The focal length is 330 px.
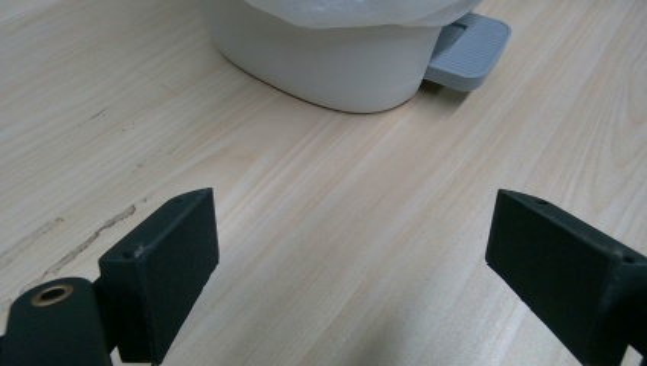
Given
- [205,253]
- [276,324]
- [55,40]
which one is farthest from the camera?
[55,40]

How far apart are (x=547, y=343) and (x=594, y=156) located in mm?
120

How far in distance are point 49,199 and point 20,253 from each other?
31 mm

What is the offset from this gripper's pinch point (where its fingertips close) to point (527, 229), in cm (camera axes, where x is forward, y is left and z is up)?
(-3.2, -4.0, -0.5)

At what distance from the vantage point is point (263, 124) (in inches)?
8.20

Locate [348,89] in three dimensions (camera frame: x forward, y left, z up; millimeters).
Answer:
(194, -16, 55)

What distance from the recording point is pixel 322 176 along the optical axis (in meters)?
0.187

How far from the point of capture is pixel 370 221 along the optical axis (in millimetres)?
171

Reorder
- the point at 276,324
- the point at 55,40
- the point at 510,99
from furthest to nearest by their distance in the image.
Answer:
the point at 55,40 > the point at 510,99 > the point at 276,324

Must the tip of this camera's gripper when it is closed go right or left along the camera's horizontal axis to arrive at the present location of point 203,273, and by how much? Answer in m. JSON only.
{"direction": "left", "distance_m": 0.042}

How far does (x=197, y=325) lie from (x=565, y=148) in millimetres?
224

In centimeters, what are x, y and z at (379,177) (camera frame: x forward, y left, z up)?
(18.6, -3.2, 0.3)

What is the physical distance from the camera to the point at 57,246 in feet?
0.538

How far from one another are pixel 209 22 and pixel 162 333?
8.25 inches

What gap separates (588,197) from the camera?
0.178 m

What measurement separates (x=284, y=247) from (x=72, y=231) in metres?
0.110

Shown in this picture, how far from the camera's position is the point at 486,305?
148 mm

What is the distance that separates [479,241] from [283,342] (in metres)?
0.106

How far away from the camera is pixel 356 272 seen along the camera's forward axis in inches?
6.17

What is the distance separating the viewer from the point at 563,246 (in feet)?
0.231

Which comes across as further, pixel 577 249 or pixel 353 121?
pixel 353 121

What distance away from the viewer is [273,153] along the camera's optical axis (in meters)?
0.196

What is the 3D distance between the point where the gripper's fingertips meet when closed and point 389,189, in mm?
74

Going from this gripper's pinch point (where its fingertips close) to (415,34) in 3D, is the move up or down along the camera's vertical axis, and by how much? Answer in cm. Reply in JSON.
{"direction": "up", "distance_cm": 8.1}

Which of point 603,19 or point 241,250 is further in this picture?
point 603,19

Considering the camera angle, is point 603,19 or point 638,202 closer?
point 638,202

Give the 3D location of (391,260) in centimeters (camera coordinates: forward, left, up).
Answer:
(16.0, -3.4, -3.8)
